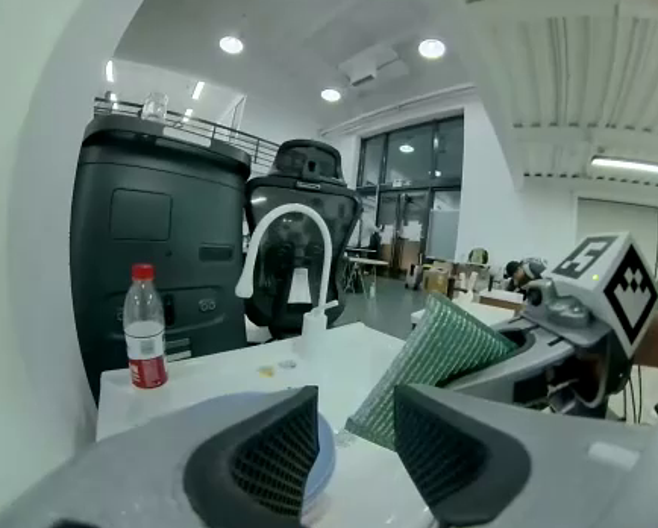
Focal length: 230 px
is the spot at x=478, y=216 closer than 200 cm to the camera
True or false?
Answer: false
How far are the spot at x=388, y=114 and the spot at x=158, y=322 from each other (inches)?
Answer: roughly 288.5 in
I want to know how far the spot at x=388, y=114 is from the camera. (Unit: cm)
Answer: Somewhere near 583.7 cm.
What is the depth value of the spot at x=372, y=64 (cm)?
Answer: Roughly 425.6 cm.
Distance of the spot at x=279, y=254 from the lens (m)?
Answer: The camera is 1.057 m from the spot at x=279, y=254.
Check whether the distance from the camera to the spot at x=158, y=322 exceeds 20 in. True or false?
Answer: false
